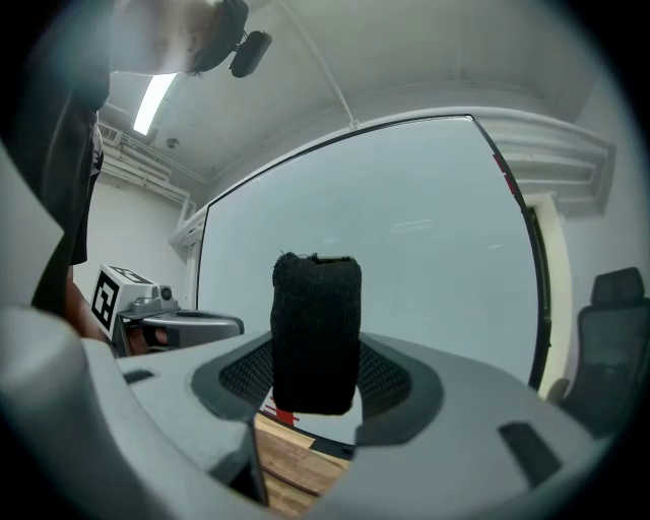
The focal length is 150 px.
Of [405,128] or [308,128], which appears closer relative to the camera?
[405,128]

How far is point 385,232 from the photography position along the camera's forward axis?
33.3 centimetres

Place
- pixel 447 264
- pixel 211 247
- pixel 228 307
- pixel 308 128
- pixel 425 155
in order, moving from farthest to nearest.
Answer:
pixel 308 128
pixel 211 247
pixel 228 307
pixel 425 155
pixel 447 264

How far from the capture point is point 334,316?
8.7 centimetres

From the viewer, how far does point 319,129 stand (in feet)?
4.572

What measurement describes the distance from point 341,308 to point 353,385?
55 mm

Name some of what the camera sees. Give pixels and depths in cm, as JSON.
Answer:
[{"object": "black felt eraser", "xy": [316, 335], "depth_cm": 8.5}, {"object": "whiteboard", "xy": [406, 244], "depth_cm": 30.9}]

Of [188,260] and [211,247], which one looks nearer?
[211,247]

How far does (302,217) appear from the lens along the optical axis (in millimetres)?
441

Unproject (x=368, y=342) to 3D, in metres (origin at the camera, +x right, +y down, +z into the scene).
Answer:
(0.026, 0.048, 0.079)

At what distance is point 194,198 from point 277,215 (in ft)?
9.610

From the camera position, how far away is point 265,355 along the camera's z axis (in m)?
0.079

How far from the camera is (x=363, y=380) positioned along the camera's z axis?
79 mm

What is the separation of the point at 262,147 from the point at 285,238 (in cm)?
212.3

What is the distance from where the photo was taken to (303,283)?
92mm

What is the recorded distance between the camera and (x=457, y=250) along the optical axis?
25.9 cm

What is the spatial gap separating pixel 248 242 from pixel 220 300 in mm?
275

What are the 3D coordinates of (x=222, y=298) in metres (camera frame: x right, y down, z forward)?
(-0.401, 0.157, 0.549)
